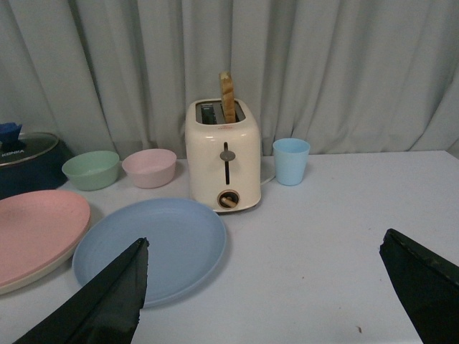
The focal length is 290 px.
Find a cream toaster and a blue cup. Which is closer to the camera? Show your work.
Cream toaster: pixel (224, 150), depth ≈ 46.6 cm
Blue cup: pixel (289, 177), depth ≈ 60.1 cm
Comparison: 46.6 < 60.1
Closer to the camera: cream toaster
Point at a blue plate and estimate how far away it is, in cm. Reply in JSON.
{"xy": [183, 231], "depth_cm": 49.2}
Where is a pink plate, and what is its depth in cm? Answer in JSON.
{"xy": [44, 223], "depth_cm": 51.5}
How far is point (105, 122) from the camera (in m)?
0.672
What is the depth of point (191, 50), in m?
0.566
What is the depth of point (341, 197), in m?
0.577
